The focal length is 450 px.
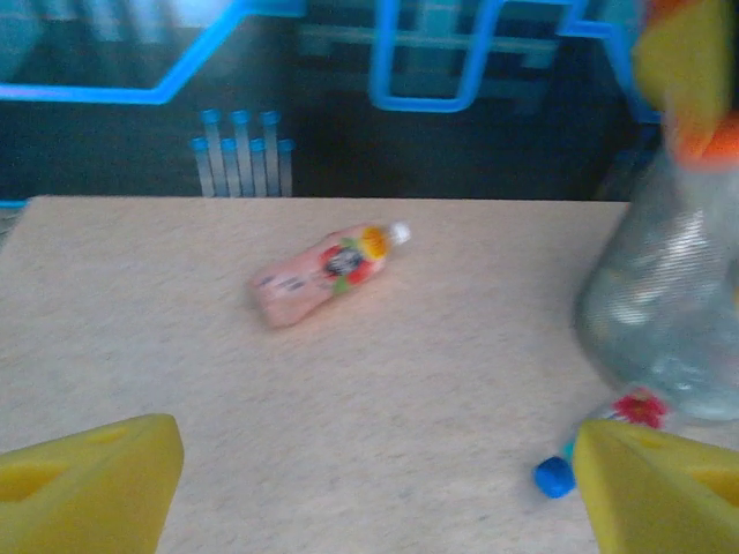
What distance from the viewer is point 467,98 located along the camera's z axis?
581mm

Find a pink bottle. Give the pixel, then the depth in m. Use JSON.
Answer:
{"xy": [326, 269], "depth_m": 0.504}

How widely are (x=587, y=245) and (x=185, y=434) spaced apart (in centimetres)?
58.0

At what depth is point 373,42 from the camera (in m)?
0.52

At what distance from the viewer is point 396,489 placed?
1.318ft

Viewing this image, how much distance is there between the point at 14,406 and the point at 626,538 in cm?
51.5

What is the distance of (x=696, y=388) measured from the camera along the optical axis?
43.2cm

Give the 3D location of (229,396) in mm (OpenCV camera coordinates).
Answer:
(-140, 120, 446)

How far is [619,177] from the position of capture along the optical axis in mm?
702

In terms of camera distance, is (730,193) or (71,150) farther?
(71,150)

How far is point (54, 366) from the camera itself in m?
0.45

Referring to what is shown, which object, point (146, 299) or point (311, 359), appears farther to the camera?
point (146, 299)

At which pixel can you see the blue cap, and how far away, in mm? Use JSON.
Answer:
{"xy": [554, 476], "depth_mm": 384}

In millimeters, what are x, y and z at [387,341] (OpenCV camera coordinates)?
(20, 73, 509)

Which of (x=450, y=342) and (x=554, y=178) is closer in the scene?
(x=450, y=342)

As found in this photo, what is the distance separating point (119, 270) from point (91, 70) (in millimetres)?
230

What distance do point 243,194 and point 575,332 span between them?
48.3 cm

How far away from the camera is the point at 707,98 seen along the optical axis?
4.72 inches

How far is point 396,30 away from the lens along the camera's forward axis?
0.51 m
